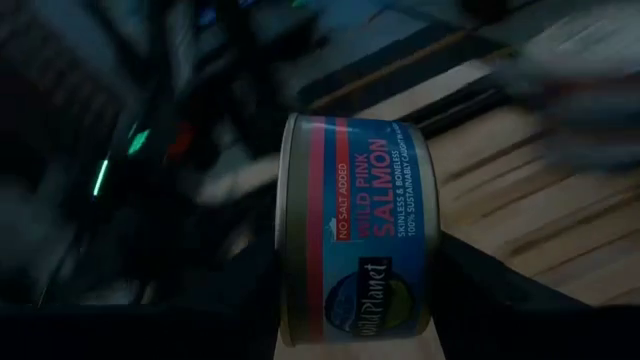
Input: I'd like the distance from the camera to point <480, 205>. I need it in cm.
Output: 24.0
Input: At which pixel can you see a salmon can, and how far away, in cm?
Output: <357, 240>, 7.9 cm
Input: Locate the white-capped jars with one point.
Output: can't see any white-capped jars
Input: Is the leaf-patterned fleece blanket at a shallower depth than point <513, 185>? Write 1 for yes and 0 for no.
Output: can't see any leaf-patterned fleece blanket
